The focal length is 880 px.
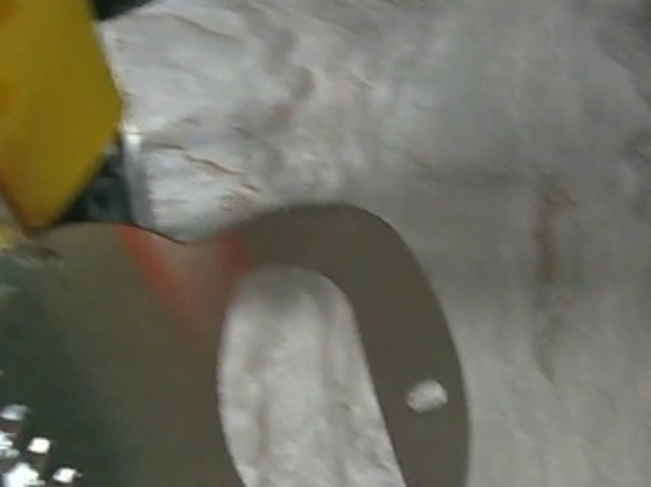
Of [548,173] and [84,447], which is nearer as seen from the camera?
[84,447]

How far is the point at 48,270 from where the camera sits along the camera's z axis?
0.132 meters

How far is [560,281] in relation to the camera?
438 millimetres

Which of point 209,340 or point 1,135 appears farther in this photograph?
point 209,340

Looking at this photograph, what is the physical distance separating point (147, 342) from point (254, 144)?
414 millimetres

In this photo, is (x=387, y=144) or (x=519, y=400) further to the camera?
(x=387, y=144)

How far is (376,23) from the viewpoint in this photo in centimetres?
59.8

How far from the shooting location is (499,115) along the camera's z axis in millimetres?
518

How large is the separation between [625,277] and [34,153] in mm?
358

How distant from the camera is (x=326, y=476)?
0.398 meters

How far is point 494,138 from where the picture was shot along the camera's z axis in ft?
1.666

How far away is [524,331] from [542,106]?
0.153 meters

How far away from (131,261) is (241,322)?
1.088ft

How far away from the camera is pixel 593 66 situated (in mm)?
526

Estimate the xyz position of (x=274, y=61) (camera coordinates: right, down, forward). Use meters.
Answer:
(-0.035, -0.122, 0.597)

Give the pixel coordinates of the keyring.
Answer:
(340, 357)

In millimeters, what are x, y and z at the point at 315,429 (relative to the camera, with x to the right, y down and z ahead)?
(-5, 89, 415)

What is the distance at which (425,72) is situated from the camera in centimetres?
55.6
